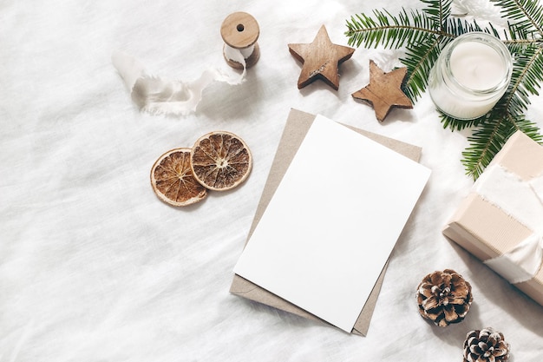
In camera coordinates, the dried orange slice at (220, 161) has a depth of 717mm.
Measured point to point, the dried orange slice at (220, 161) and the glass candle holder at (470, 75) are 237mm apart.
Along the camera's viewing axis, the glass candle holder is 683mm out.
